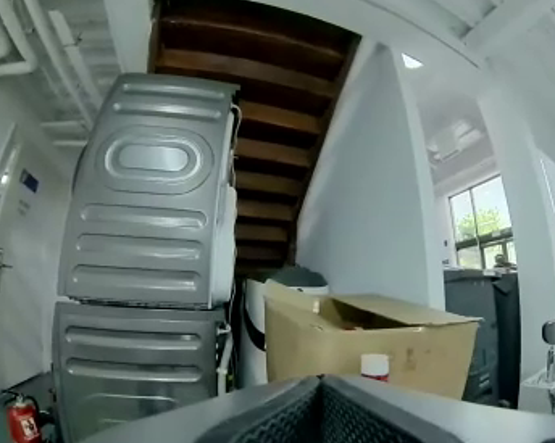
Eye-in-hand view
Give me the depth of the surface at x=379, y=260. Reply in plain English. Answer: Along the camera's viewing axis, the surface at x=379, y=260 is 119.8 centimetres out.
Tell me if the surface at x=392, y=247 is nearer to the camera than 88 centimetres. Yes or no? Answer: No
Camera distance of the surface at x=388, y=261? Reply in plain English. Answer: Relative to the camera, the surface at x=388, y=261 sits at a depth of 112.3 centimetres.
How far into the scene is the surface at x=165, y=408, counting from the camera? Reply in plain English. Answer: The distance from the camera to the surface at x=165, y=408 is 56.2 centimetres.
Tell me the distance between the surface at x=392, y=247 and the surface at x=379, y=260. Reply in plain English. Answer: The 3D distance between the surface at x=392, y=247 and the surface at x=379, y=260 comes to 12.6 centimetres.
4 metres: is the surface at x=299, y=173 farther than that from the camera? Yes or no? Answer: No
